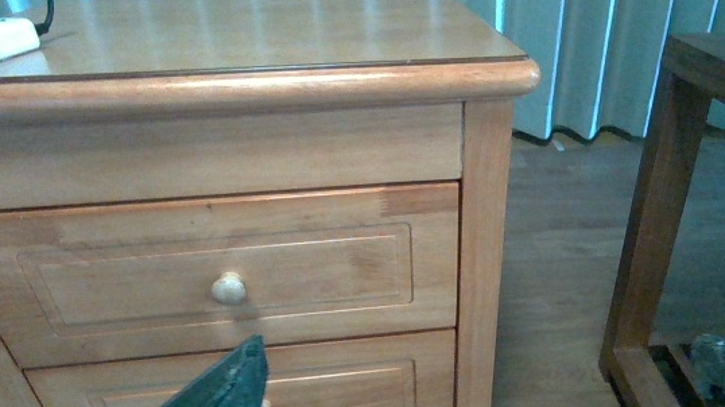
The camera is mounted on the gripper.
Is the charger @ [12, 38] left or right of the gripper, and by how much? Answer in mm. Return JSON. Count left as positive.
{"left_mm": 307}
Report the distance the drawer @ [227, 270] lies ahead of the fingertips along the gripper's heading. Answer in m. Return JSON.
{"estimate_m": 0.273}
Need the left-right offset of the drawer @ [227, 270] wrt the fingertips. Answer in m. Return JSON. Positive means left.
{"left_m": 0.168}
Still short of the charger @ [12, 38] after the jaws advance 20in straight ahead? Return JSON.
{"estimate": false}
